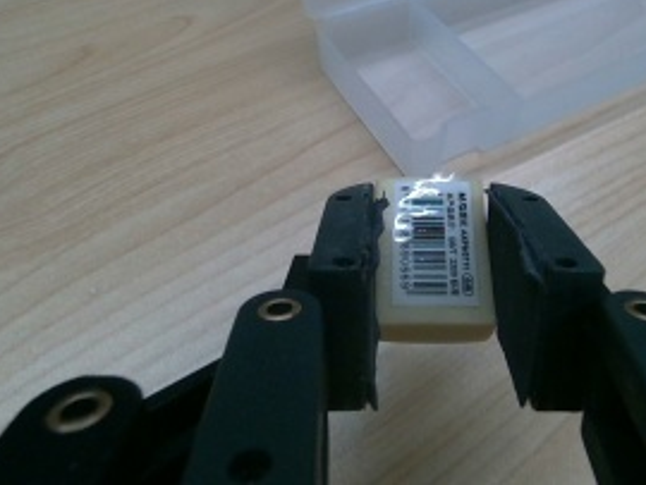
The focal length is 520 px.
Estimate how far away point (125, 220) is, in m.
0.162
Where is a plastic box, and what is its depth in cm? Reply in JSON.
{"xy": [498, 15], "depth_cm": 23.4}
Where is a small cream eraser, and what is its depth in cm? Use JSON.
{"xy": [434, 283], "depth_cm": 9.1}
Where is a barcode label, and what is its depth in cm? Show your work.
Pixel: (431, 244)
Edges: (393, 242), (472, 242)
Size in the image = 472 - 393 = 79 px
Actual size ≈ 1.5 cm
Depth = focal length × actual size / size in the image = 520 × 1.5 / 79 = 9.9 cm
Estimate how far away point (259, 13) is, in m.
0.231
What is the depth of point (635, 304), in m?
0.071
